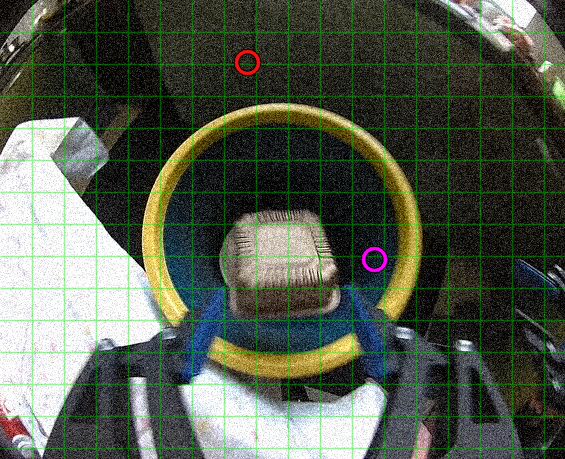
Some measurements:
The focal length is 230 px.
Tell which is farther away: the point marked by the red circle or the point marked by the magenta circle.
The point marked by the red circle.

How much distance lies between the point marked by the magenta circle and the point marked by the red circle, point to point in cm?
57.4 cm.

